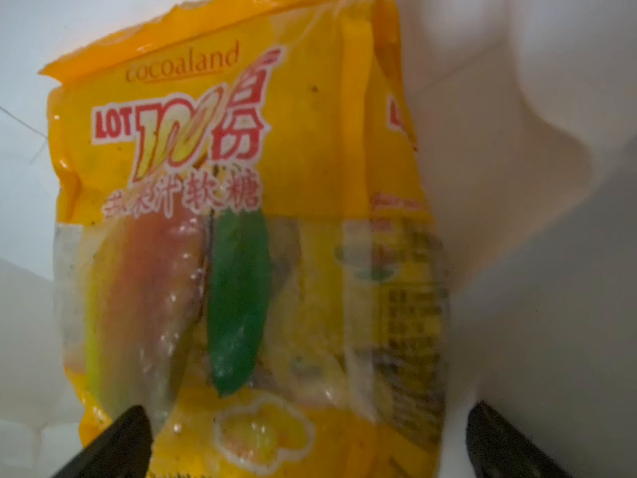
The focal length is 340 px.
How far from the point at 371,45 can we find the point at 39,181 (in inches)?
6.32

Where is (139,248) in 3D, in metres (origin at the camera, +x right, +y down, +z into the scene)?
(-0.057, 0.003, 0.106)

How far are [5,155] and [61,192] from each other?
4.6 centimetres

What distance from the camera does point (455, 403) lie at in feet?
0.375

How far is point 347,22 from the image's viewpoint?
0.267ft

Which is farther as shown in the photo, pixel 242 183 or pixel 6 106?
pixel 6 106

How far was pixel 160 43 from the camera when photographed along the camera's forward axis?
0.342 feet

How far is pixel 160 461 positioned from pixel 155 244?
6.1cm

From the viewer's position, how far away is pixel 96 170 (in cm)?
12.2

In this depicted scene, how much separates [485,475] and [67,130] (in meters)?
0.170

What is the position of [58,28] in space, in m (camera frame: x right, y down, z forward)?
(-0.089, -0.067, 0.111)

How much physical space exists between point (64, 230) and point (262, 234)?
8.9cm

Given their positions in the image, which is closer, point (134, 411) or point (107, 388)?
point (134, 411)

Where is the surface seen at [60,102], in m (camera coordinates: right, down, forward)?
(-0.095, -0.047, 0.120)

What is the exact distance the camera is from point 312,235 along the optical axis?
3.57 inches

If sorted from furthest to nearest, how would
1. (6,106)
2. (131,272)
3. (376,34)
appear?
1. (6,106)
2. (131,272)
3. (376,34)

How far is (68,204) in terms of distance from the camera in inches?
5.02

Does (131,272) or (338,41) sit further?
(131,272)

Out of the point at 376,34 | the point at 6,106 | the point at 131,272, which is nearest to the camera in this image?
the point at 376,34

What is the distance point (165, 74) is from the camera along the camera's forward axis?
0.105 m

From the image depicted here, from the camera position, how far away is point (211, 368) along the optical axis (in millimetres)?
97

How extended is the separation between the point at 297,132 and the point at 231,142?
0.020 m

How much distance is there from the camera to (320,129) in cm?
8.8
